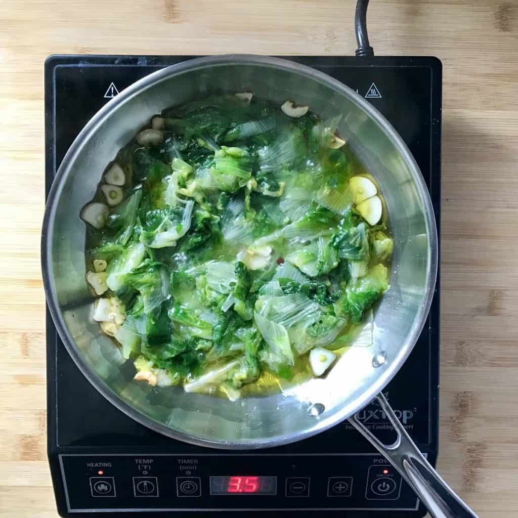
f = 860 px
The pan interior lies at roughly 61.4 cm from the camera.
The depth of the digital display is 63.9 cm.
A ruler laid along the digital display would read about 4.9 cm.
